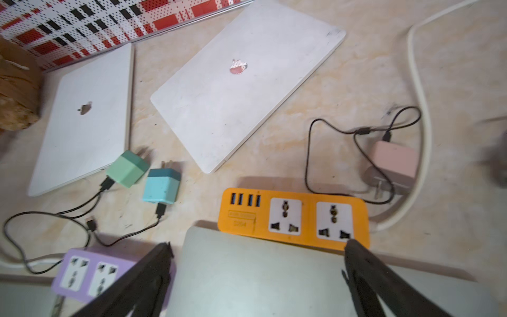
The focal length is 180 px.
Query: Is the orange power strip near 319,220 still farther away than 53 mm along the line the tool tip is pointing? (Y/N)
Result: Y
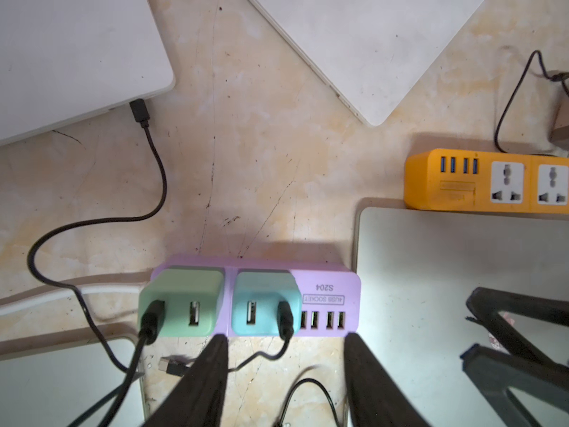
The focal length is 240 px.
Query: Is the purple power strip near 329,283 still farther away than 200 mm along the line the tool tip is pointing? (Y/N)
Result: N
